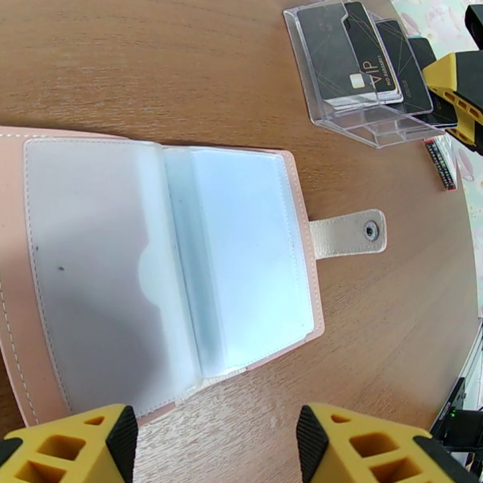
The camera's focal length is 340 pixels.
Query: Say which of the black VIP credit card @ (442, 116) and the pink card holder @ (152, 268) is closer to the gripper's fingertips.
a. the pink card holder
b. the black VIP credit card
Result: a
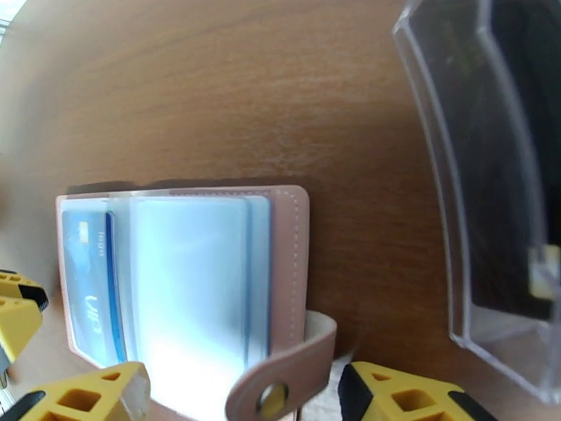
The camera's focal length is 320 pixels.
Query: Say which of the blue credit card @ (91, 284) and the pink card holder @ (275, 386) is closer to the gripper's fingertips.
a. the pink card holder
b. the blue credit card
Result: a
